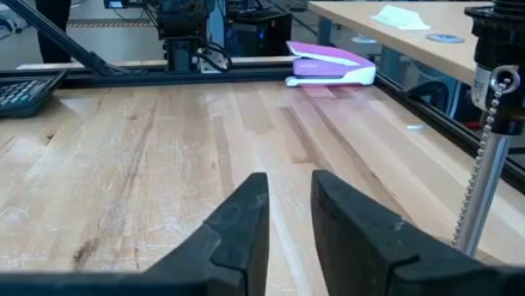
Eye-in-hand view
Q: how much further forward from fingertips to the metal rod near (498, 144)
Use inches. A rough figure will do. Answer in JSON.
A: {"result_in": 3}
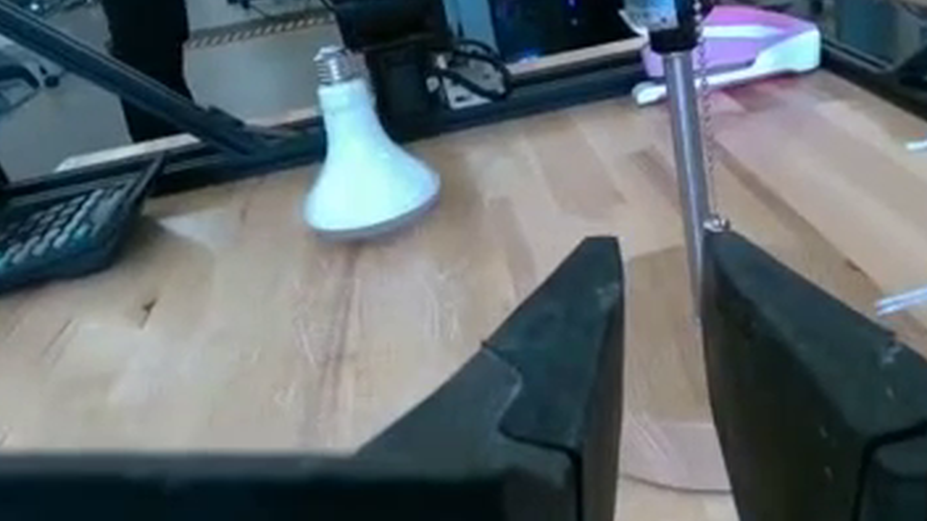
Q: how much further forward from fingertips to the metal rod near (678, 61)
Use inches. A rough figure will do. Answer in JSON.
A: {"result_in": 9}
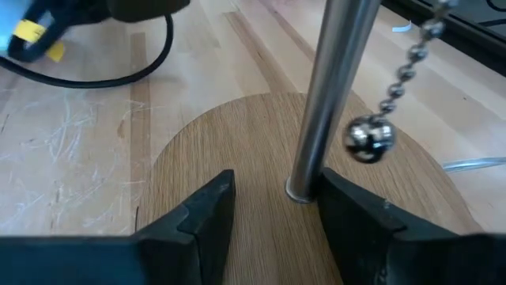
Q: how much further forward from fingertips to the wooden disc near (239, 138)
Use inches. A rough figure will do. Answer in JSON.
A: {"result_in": 2}
